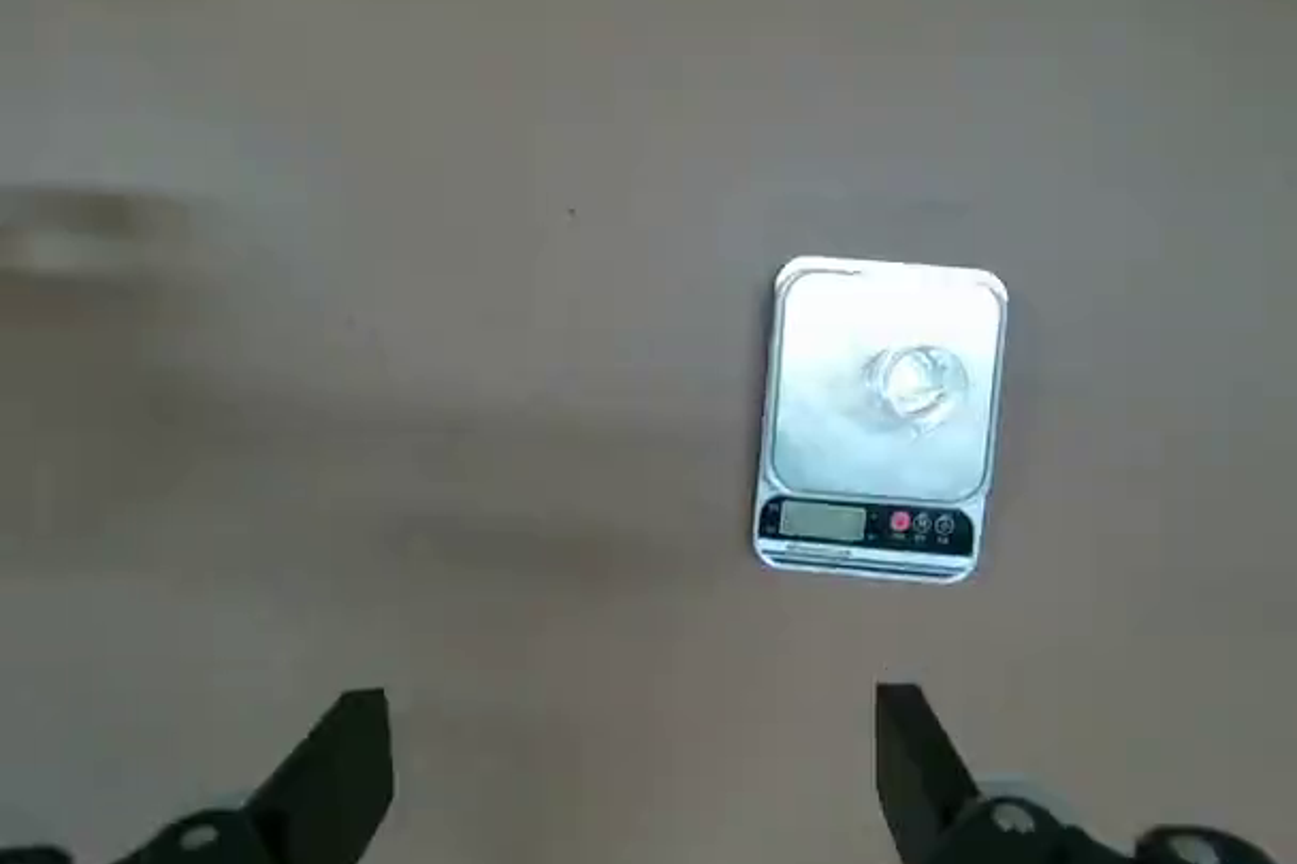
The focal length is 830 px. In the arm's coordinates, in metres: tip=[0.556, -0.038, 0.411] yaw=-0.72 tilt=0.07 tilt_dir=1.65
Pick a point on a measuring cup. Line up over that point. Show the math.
Measuring cup: at (911, 380)
Spot straight below the gripper: (705, 441)
Offset right in the picture ≈ 0.131 m
Offset up in the picture ≈ 0.042 m
Picture right, in the arm's axes = (cos(yaw), sin(yaw)) = (cos(-0.72), sin(-0.72)) = (0.752, -0.659)
Picture up, in the arm's axes = (-sin(yaw), cos(yaw)) = (0.659, 0.752)
Move = offset right × picture right + offset up × picture up = 0.131 × (0.752, -0.659) + 0.042 × (0.659, 0.752) = (0.126, -0.055) m
Goal = tip + move = (0.556, -0.038) + (0.126, -0.055) = (0.682, -0.093) m
Distance to move = √(0.126² + (-0.055)²) = 0.137 m
Lined up before moving (within 0.02 m)? 0.137 ≥ 0.02, so no
